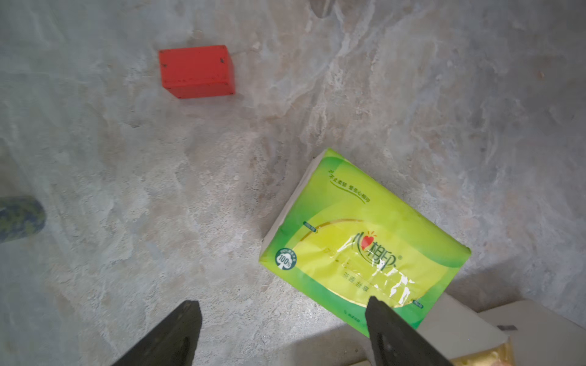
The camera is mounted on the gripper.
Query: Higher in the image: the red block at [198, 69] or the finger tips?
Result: the red block at [198, 69]
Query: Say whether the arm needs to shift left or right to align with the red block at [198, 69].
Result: left
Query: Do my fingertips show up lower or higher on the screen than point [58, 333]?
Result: higher
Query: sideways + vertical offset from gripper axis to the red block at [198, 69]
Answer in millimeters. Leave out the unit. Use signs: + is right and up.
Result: -73, 96
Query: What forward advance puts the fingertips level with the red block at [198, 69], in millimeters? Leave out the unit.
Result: 132
